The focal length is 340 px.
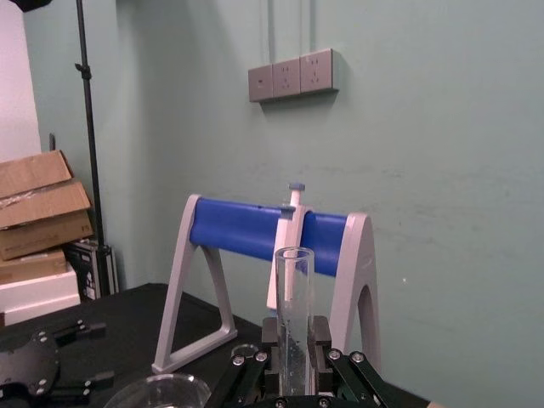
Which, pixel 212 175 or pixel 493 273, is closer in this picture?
pixel 493 273

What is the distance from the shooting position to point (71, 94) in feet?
6.127

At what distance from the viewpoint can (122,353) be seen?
58.3 centimetres

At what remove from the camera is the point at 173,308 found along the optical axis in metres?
0.512

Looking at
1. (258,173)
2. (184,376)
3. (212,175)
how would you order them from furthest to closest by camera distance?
(212,175) → (258,173) → (184,376)

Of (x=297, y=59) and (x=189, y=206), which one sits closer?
(x=189, y=206)

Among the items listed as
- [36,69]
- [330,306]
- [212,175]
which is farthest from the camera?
[36,69]

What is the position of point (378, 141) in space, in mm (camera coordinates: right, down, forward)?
(231, -152, 747)

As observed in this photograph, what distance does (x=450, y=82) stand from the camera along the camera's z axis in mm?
641

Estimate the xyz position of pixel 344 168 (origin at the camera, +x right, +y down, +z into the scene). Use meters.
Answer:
(0.168, -0.099, 0.810)

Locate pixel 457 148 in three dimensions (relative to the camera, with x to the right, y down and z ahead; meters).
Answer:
(0.355, -0.119, 0.647)

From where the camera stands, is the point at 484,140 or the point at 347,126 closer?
the point at 484,140

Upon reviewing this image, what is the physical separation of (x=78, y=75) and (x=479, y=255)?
2.005 metres

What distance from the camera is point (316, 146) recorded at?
0.853 m

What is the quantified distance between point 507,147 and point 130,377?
748 mm

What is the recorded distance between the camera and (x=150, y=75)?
1.307 metres

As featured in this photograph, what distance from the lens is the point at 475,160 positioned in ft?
2.067

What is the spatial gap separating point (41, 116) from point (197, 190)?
1.769 meters

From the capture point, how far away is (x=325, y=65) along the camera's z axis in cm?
76.4

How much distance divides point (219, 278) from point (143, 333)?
0.677ft

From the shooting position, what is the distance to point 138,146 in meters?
1.433

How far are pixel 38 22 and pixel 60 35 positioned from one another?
1.175 feet

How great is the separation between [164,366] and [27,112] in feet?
8.175
